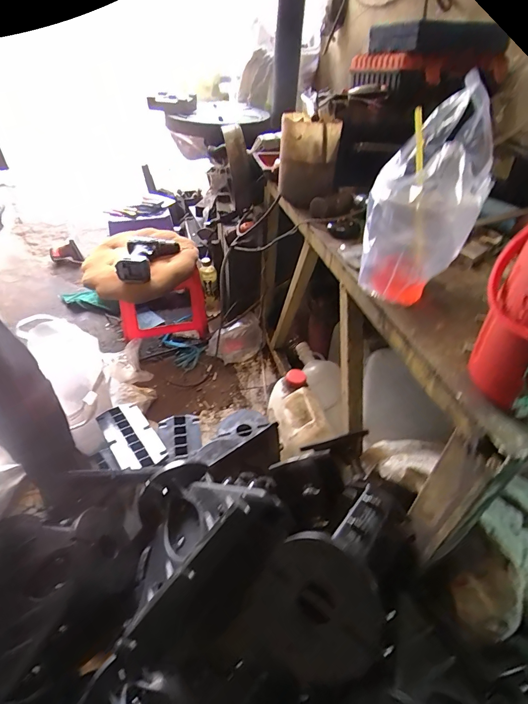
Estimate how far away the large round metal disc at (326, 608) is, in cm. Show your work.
Endpoints: (318, 531), (318, 686)
Physical size ≈ 14.7 cm
Apparent size = 686 − 531 = 155 px
Focal length ≈ 370 px
Distance = focal length × physical size / apparent size = 370 × 14.7 / 155 = 35.1 cm
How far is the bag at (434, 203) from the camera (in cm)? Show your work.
Endpoints: (477, 70), (367, 293)
Physical size ≈ 31.7 cm
Apparent size = √((477 − 367)² + (293 − 70)²) = 249 px
Distance = focal length × physical size / apparent size = 370 × 31.7 / 249 = 47.1 cm
